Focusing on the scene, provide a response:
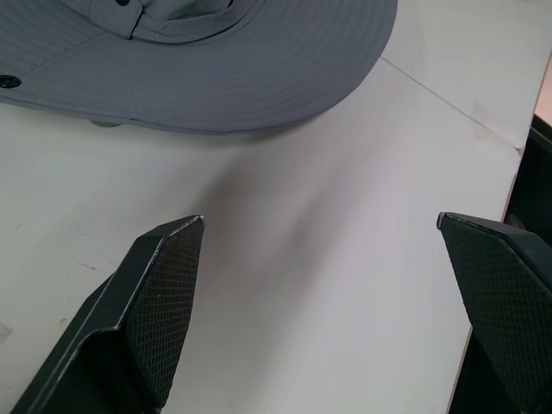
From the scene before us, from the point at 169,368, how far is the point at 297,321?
0.11 metres

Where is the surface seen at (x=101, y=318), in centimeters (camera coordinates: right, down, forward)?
(-2.9, 1.9, 5.7)

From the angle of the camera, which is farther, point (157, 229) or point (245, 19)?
point (245, 19)

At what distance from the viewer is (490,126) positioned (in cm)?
28.8

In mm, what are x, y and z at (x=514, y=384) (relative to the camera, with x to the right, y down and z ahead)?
(50, 36, 69)

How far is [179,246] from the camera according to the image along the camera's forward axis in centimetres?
7.9

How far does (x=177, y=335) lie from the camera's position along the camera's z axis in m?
0.07

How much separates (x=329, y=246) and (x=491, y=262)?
12.2 centimetres

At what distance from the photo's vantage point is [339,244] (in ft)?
0.65

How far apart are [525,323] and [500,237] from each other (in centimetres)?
1.8

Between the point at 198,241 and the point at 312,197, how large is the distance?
119 mm

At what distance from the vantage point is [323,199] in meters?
0.21

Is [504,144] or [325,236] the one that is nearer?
[325,236]

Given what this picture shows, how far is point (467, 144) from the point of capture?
27.0cm

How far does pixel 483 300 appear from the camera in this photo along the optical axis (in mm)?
79

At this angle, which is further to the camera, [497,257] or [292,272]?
[292,272]

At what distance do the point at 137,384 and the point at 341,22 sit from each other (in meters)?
0.24

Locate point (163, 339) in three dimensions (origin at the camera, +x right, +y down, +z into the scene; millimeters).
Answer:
(-22, 27, 68)

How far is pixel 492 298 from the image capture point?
7.5 centimetres

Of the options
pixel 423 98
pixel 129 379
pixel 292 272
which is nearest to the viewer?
pixel 129 379

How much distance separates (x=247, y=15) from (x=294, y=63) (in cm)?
4.7

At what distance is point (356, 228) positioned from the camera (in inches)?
8.07

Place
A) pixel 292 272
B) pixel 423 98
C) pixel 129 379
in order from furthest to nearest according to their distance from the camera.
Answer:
1. pixel 423 98
2. pixel 292 272
3. pixel 129 379
